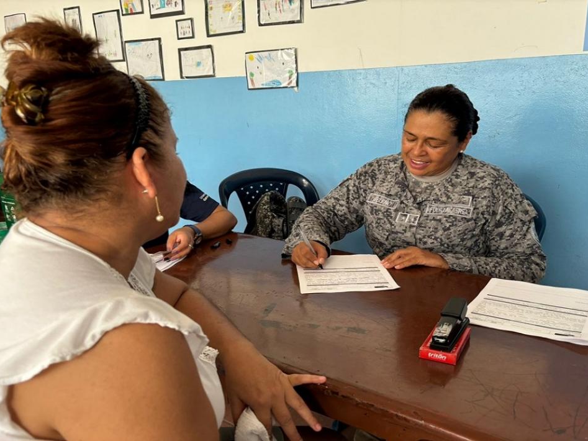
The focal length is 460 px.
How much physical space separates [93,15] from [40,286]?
3.51 meters

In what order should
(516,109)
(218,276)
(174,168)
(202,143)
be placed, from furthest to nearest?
(202,143)
(516,109)
(218,276)
(174,168)

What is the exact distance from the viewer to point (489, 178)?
1.67 m

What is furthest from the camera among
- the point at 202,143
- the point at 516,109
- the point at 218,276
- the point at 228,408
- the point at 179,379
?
the point at 202,143

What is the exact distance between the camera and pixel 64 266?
0.65 metres

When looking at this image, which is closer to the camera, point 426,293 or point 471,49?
point 426,293

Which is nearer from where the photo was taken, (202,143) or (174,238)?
(174,238)

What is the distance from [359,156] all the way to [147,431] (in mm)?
2242

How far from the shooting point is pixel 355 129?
2611mm

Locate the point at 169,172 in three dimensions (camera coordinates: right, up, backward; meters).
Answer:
(-0.21, 0.08, -0.79)

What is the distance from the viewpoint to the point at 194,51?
3.09 metres

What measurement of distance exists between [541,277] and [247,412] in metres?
1.12

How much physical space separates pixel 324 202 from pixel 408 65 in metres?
0.97

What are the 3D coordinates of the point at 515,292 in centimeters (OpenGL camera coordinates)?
(60, -20, -124)

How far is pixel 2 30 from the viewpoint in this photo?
4.17 m

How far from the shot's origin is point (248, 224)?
2308 mm

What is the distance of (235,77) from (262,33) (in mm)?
358

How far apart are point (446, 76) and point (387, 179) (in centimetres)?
80

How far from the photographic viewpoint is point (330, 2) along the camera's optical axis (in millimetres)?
2497

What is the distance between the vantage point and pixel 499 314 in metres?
1.12

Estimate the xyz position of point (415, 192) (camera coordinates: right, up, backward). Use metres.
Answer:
(0.46, 0.11, -1.75)

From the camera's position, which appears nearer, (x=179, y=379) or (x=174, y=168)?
(x=179, y=379)

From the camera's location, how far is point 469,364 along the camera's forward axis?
932 millimetres
